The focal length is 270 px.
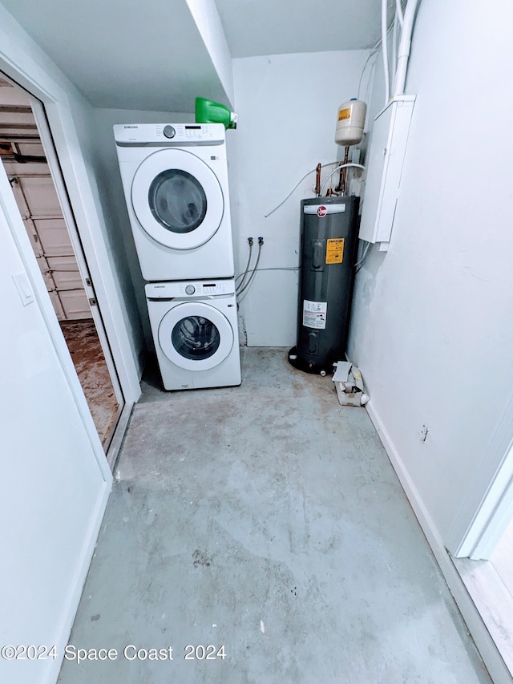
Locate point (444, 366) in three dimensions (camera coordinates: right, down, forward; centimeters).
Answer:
(77, 10, 112)

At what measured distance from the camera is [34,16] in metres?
1.01

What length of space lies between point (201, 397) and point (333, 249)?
4.88ft

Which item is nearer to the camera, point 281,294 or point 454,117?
point 454,117

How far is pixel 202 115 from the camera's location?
5.11 feet

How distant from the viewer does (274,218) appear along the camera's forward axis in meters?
2.32

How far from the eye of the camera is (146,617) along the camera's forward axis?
1.00 meters

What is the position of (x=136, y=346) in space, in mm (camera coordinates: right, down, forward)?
(-1020, 41, 2311)

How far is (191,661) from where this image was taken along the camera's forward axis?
2.96 ft

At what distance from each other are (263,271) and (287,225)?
0.44 meters

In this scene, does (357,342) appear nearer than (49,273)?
Yes

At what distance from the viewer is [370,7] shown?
1.46 m

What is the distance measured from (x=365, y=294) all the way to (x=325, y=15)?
63.6 inches

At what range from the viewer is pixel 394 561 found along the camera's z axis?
1128 millimetres

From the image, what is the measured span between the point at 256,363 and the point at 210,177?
1.54 m

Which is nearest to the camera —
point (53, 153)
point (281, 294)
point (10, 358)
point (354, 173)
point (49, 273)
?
point (10, 358)

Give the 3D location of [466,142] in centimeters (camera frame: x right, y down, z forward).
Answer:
(77, -73, 99)

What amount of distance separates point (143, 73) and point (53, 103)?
0.49 m

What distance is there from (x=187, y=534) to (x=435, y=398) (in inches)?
49.7

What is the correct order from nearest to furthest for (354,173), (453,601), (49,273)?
(453,601)
(354,173)
(49,273)

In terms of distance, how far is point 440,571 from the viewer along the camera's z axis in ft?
3.58

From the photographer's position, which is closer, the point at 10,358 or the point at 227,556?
the point at 10,358

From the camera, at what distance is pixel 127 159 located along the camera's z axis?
1.53 m
